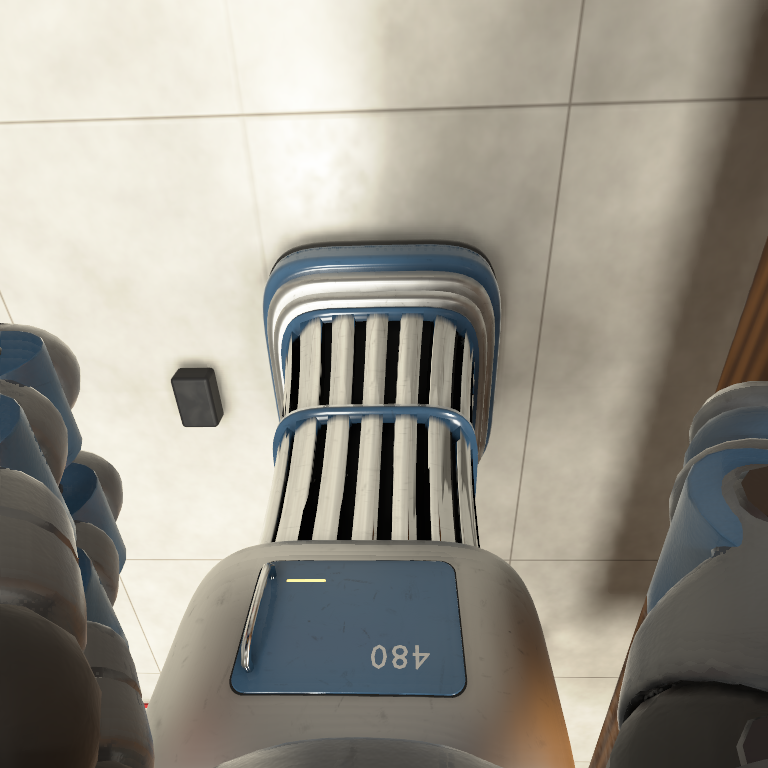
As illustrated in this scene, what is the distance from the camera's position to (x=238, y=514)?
1.538m

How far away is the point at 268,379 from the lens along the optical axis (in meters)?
1.302

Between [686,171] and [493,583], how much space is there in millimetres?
928

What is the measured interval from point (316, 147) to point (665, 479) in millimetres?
1187

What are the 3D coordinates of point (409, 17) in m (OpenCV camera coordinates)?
(0.043, -0.623, 0.920)

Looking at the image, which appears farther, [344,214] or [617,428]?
[617,428]

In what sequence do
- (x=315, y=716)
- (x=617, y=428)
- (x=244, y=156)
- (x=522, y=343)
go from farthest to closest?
1. (x=617, y=428)
2. (x=522, y=343)
3. (x=244, y=156)
4. (x=315, y=716)

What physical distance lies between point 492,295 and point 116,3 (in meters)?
0.824

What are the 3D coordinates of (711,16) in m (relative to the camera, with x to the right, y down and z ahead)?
(0.549, -0.616, 0.908)

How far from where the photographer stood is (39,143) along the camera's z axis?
1.041 m

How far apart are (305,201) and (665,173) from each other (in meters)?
0.699

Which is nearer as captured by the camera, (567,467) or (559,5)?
(559,5)

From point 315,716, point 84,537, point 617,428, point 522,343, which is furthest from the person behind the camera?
point 617,428

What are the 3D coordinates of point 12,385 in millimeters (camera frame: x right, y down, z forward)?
(-57, 0, 84)

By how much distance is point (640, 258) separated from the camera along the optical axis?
1124mm

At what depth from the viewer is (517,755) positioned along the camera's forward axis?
37.8 centimetres

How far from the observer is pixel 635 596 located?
65.83 inches

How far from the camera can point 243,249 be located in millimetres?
1138

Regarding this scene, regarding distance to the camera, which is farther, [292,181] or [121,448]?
[121,448]

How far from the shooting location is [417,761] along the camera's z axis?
0.037 metres

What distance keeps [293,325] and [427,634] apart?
0.641 m

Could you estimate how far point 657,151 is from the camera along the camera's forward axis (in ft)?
3.339

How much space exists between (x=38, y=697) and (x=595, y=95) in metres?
1.151
